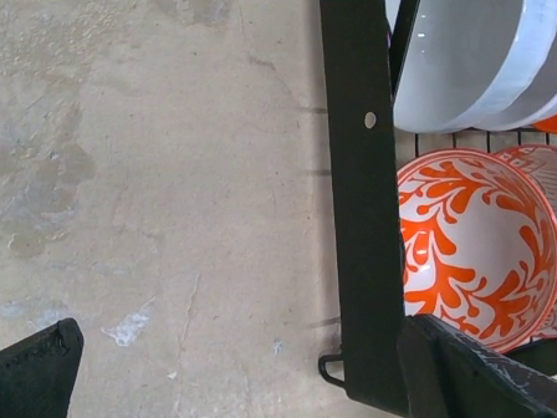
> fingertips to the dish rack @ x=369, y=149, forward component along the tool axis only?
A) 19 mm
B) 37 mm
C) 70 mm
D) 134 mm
D
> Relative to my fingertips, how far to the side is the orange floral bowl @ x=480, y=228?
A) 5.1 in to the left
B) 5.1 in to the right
B
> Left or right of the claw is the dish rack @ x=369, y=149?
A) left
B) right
B
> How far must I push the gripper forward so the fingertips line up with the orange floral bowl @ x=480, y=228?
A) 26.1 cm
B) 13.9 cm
B
